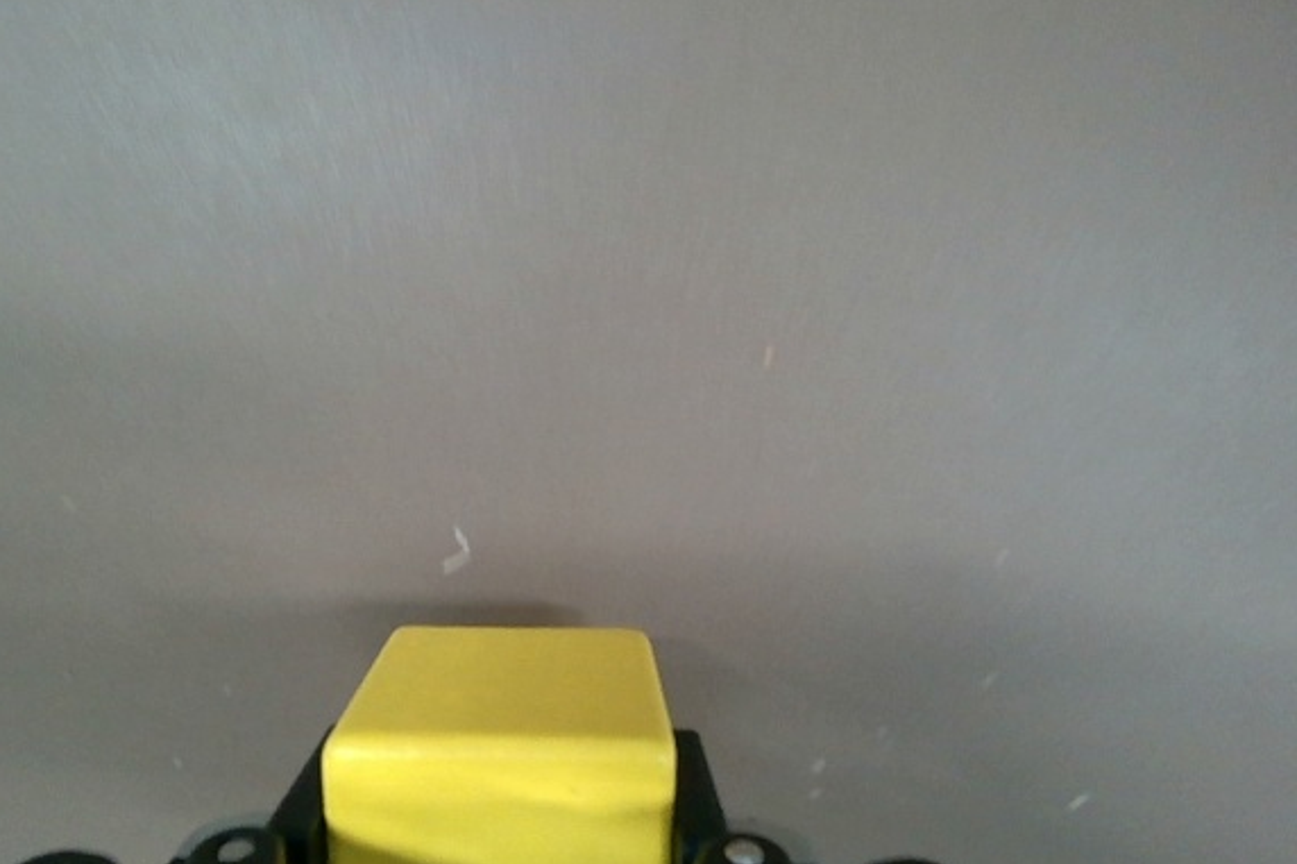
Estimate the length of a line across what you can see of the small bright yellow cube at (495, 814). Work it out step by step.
Real size ≈ 4.9 cm
Edges: (327, 814), (670, 814)
Size in pixels = 670 − 327 = 343 px
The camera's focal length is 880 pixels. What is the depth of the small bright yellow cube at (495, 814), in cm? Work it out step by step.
Distance = focal length × real size ÷ size in pixels = 880 × 4.9 ÷ 343 = 12.6 cm
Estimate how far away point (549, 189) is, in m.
0.181
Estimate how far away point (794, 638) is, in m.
0.191
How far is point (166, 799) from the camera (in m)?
0.195
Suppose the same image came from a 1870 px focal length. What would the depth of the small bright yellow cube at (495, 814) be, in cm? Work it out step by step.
Distance = focal length × real size ÷ size in pixels = 1870 × 4.9 ÷ 343 = 26.7 cm
